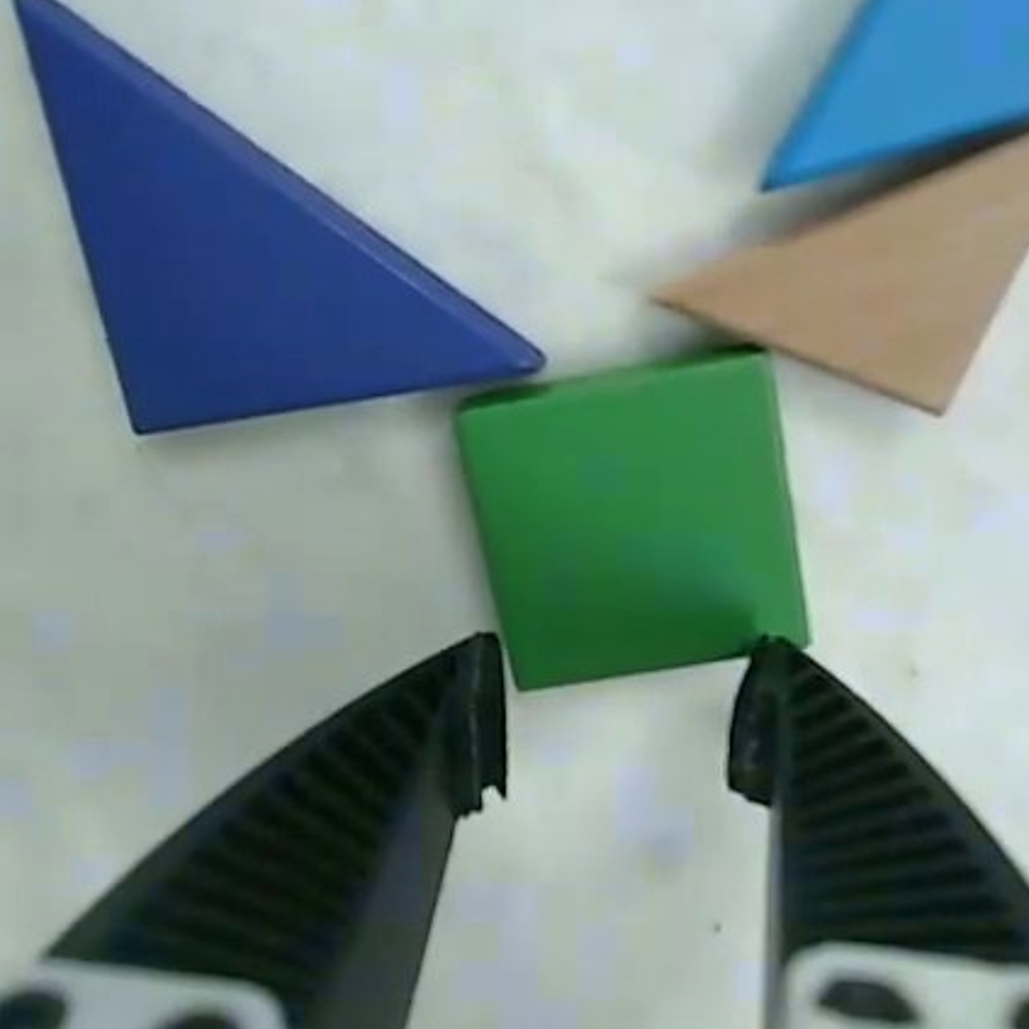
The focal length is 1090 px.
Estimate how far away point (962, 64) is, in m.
0.105
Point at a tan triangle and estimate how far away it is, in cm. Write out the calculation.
Position in the image: (893, 276)
Edge pixels: (873, 196), (955, 394)
Size in pixels = √((955 - 873)² + (394 - 196)²) = 214 px
Real size ≈ 2.2 cm
Depth = focal length × real size / size in pixels = 1090 × 2.2 / 214 = 11.2 cm
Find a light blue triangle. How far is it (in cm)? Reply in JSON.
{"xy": [991, 32], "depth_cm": 10.4}
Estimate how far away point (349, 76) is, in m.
0.118
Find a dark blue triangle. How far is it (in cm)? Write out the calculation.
Position in the image: (234, 239)
Edge pixels: (122, 395), (287, 166)
Size in pixels = √((287 - 122)² + (395 - 166)²) = 282 px
Real size ≈ 3.2 cm
Depth = focal length × real size / size in pixels = 1090 × 3.2 / 282 = 12.4 cm
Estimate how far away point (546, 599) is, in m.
0.127
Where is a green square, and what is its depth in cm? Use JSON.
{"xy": [636, 504], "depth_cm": 12.2}
